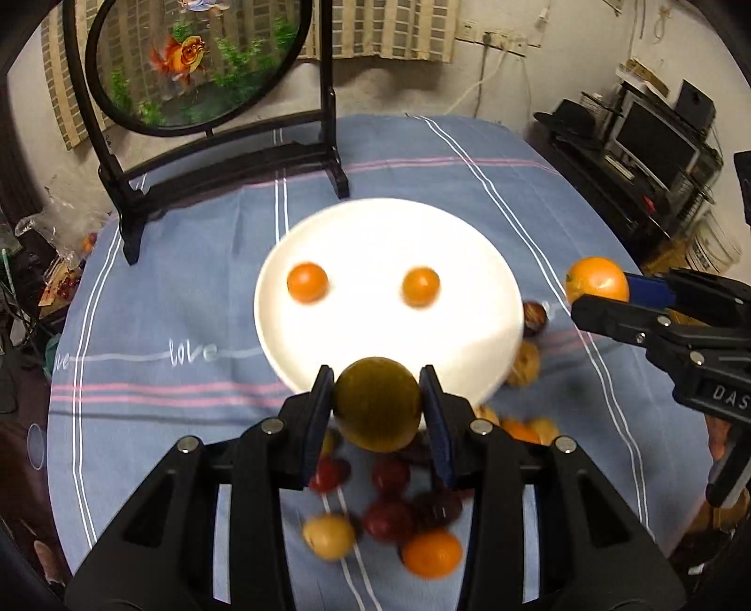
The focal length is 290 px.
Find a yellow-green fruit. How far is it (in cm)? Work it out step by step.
Location: (376, 393)
Edge pixels: (333, 404), (420, 404)
Apparent size = 420 - 333 = 87 px
Physical size ≈ 3.4 cm
Depth = focal length · physical size / apparent size = 290 · 3.4 / 87 = 11.3 cm
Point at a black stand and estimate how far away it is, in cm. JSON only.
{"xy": [136, 207], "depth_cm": 32.1}
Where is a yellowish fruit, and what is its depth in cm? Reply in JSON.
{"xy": [329, 533], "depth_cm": 14.9}
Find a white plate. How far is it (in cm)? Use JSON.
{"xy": [366, 245], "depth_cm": 32.2}
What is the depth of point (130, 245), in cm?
30.5
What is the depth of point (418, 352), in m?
0.258
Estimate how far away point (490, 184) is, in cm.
40.3
